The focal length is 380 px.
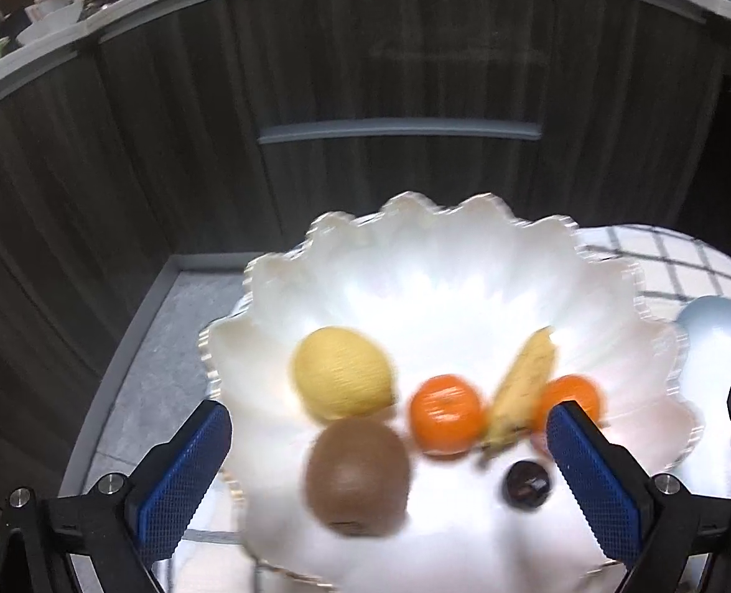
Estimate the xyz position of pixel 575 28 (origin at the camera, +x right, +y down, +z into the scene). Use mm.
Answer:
(379, -498, 497)

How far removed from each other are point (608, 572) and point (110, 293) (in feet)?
3.416

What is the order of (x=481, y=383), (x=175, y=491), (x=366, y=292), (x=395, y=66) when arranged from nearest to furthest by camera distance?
(x=175, y=491), (x=481, y=383), (x=366, y=292), (x=395, y=66)

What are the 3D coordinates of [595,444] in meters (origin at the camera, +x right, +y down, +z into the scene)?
(0.056, 0.037, 0.077)

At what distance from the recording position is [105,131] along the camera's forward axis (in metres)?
0.710

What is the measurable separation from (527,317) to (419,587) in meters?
0.205

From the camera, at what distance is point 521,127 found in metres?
0.677

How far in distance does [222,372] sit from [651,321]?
10.59 inches

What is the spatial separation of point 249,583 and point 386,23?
0.775 m

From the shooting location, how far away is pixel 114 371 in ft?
2.691

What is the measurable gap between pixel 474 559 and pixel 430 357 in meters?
0.143

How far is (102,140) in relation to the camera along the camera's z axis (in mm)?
706

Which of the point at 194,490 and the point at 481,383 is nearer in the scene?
the point at 194,490

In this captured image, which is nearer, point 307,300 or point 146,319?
point 307,300

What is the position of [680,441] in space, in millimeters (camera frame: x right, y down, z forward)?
(165, 78, 140)

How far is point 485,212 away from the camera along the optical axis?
0.285 metres

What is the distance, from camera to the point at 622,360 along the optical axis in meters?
0.212

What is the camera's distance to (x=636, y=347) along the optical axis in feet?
0.673

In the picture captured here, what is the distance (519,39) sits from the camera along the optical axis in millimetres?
544

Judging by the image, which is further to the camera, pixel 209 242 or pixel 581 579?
pixel 209 242

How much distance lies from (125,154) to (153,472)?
3.326 ft

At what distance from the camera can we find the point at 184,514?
0.241 feet

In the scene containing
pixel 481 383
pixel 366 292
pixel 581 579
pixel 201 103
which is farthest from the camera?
pixel 201 103
